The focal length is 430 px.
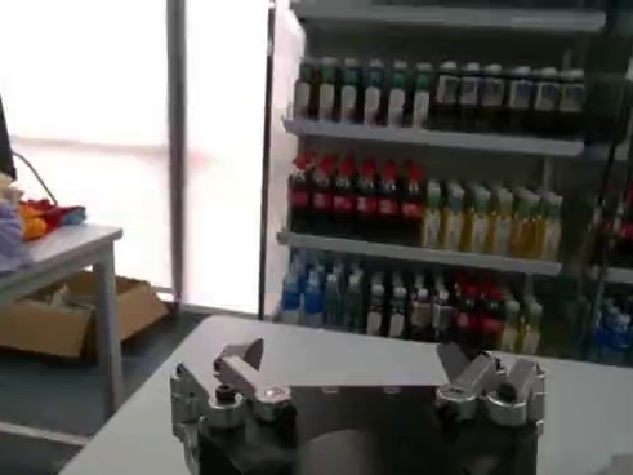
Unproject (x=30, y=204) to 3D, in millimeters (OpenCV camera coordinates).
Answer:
(-748, -86, 1125)

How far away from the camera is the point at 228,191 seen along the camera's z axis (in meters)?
2.112

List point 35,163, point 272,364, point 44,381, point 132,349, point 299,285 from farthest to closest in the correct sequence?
point 35,163
point 132,349
point 44,381
point 299,285
point 272,364

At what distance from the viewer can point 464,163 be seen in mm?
1596

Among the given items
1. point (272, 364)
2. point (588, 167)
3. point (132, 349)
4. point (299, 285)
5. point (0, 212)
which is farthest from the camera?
point (132, 349)

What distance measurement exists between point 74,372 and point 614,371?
1.997 metres

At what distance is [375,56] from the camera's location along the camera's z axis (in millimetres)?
1551

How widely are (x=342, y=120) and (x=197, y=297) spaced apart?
1.378 metres

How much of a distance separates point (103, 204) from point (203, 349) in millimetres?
1979

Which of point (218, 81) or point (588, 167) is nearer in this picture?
point (588, 167)

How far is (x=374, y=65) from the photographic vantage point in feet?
4.259

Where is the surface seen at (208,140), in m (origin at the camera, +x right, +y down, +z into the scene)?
(-0.520, -0.468, 2.067)

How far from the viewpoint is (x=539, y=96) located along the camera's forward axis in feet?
4.046

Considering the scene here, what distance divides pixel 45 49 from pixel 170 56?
2.217 ft

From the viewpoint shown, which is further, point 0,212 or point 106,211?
point 106,211

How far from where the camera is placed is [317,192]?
53.73 inches

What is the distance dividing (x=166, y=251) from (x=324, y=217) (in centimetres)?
119.1

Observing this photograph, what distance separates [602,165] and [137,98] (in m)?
1.958

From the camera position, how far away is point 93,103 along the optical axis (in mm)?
2124

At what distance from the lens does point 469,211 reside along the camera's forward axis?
52.05 inches

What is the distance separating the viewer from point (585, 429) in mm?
450

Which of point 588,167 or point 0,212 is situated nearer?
point 0,212

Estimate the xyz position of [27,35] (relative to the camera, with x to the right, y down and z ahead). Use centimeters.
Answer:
(-139.8, -97.7, 209.3)
